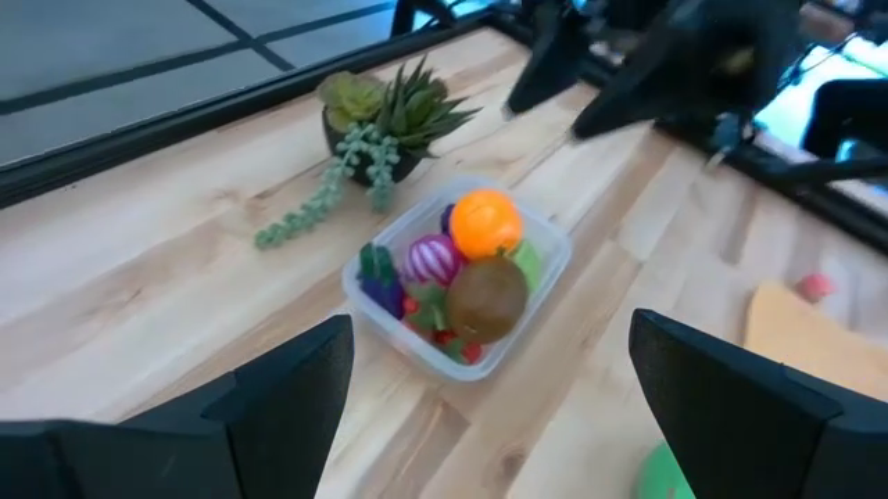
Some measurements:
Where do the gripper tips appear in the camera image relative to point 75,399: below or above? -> above
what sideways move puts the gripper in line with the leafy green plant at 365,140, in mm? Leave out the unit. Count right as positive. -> -82
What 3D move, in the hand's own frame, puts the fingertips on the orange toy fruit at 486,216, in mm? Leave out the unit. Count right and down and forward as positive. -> [16, 29, 214]
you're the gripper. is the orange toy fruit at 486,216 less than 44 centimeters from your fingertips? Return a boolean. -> true
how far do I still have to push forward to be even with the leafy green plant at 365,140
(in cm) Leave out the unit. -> 29.9
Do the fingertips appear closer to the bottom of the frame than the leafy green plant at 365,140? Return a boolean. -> true
